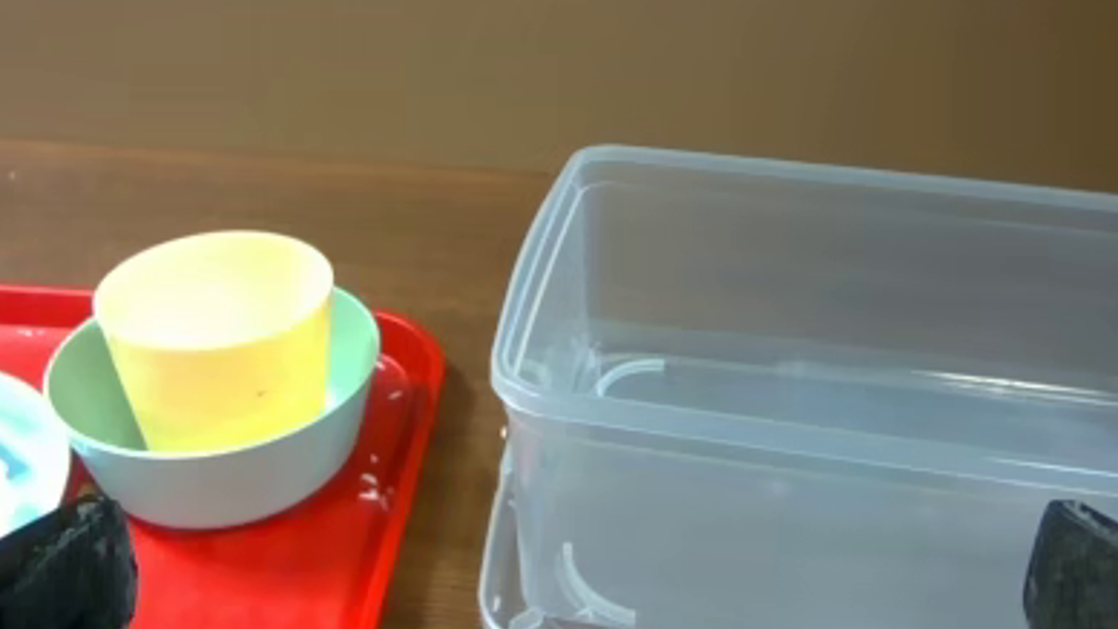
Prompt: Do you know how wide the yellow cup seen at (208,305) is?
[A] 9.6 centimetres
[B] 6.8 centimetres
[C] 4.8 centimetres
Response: B

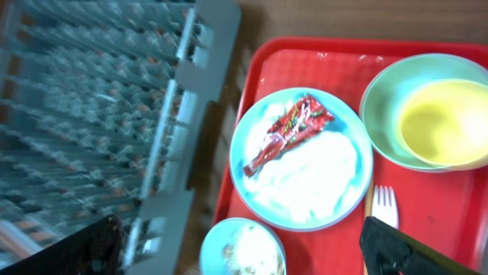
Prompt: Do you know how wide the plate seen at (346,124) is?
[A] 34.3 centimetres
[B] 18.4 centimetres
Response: B

